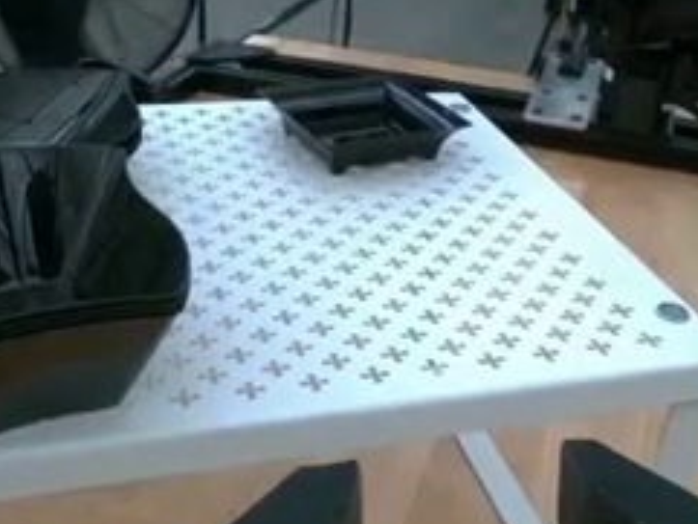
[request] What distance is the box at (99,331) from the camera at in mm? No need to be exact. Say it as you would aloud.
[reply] one hundred eighty-six millimetres
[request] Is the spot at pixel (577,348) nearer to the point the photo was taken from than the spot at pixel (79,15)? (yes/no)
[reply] yes
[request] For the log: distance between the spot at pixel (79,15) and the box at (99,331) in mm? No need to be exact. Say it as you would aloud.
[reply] one hundred ninety-eight millimetres
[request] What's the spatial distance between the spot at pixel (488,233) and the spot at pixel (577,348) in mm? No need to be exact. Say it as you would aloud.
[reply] seventy millimetres
